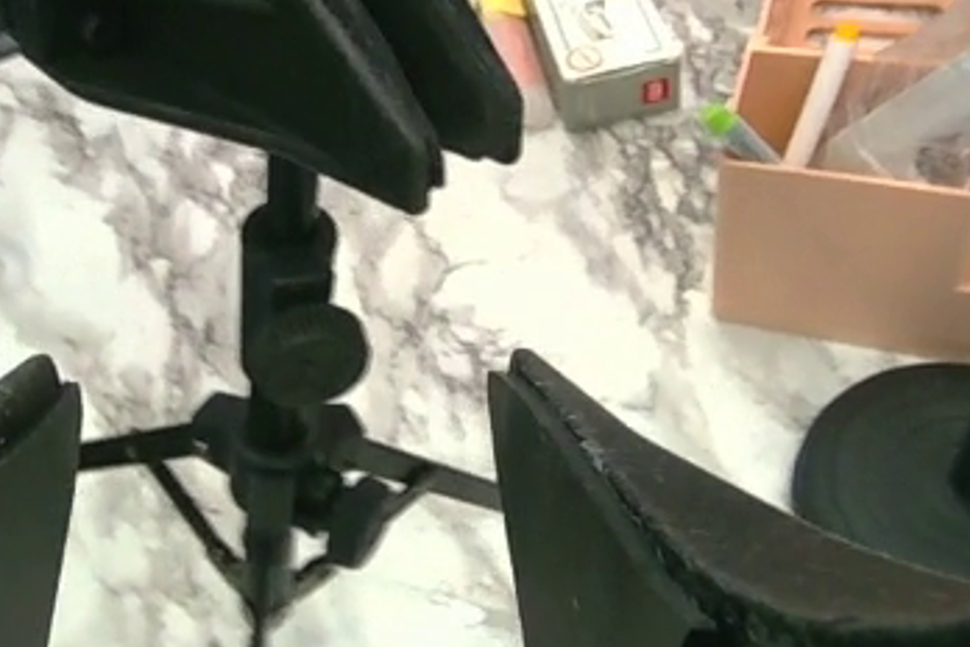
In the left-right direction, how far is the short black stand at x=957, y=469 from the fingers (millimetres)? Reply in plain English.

Compared with the fingertips, the short black stand at x=957, y=469 sits off to the side by 208mm right.

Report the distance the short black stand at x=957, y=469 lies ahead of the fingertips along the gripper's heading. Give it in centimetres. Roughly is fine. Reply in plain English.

Along where the gripper points, the separation between its tips and the short black stand at x=957, y=469 is 8cm.

